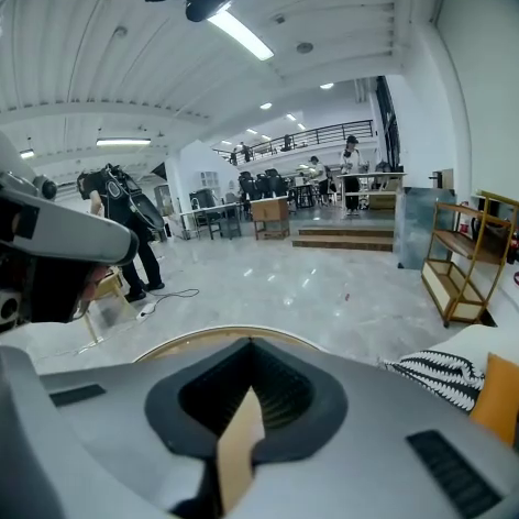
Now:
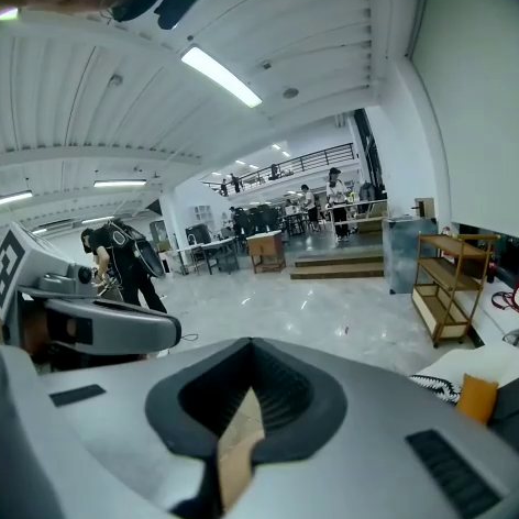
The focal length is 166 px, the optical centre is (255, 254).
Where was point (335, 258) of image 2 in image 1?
[342, 229]
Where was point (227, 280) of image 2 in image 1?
[227, 245]
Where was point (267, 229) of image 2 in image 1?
[273, 195]
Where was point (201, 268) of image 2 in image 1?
[203, 233]
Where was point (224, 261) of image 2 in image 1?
[227, 226]
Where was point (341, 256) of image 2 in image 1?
[349, 227]
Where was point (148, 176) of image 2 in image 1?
[153, 135]
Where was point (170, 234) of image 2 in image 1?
[174, 198]
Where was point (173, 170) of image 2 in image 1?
[178, 130]
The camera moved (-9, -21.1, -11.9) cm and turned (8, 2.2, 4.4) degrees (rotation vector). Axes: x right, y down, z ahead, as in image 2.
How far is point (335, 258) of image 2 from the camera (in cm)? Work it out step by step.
In image 1: (342, 229)
Lens distortion: too large to triangulate
Estimated depth ≈ 254.9 cm
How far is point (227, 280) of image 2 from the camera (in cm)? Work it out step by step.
In image 1: (227, 245)
Lens distortion: small
Corrected for the turn = (227, 245) rotated by (-8, -2.2, -4.4) degrees = (221, 271)
Shift in y = 271 - 280 = -9 px, too small to triangulate
Estimated depth ≈ 330.1 cm
